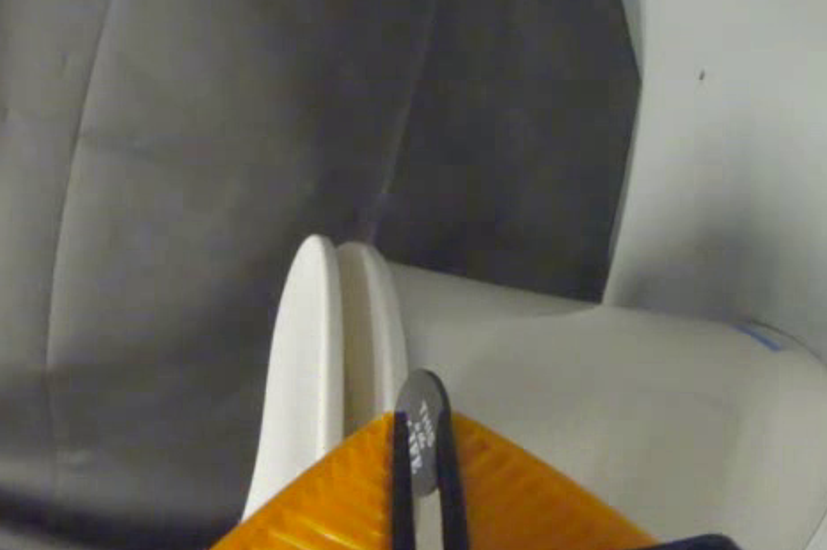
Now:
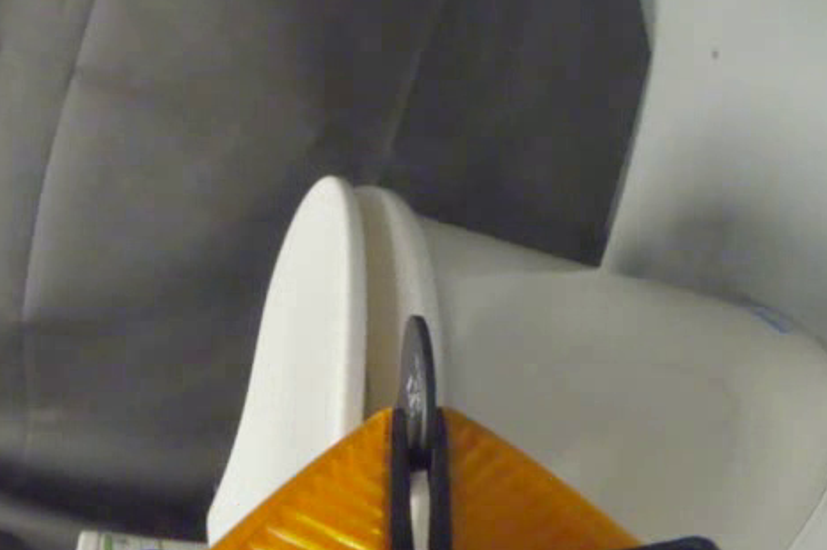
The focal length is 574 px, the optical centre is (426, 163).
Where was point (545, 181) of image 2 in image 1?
[541, 219]
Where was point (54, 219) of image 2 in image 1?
[71, 272]
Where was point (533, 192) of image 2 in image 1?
[529, 231]
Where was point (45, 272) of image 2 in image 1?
[65, 323]
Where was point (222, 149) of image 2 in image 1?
[226, 202]
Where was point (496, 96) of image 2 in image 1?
[487, 135]
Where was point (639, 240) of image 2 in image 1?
[639, 271]
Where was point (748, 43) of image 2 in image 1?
[733, 63]
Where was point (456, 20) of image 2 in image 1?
[443, 63]
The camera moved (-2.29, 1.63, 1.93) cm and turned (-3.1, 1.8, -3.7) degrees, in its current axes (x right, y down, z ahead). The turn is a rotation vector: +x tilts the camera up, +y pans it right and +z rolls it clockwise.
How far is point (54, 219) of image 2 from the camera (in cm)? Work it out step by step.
Match in image 1: (71, 272)
Lens distortion: too large to triangulate
Estimated depth ≈ 47.4 cm
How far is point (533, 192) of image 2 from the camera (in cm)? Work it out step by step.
Match in image 1: (529, 231)
Lens distortion: too large to triangulate
Estimated depth ≈ 63.5 cm
